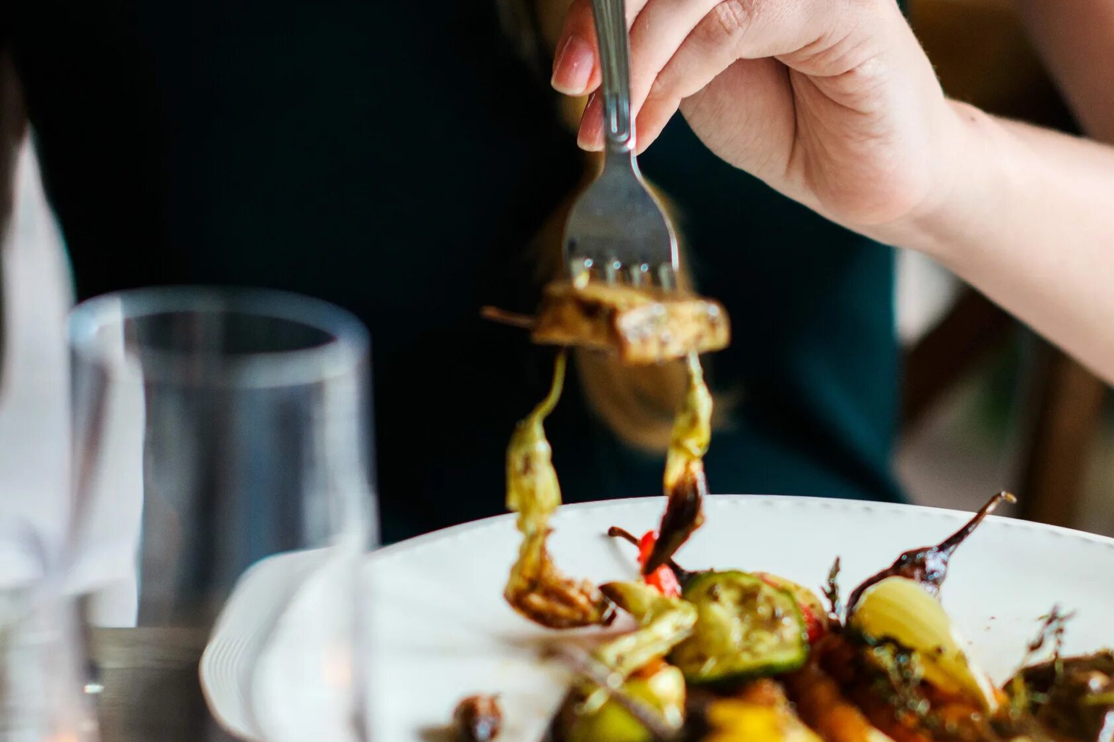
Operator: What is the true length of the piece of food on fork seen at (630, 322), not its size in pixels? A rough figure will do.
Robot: 0.05 m
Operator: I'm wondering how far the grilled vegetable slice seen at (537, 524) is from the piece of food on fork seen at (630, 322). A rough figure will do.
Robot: 0.06 m
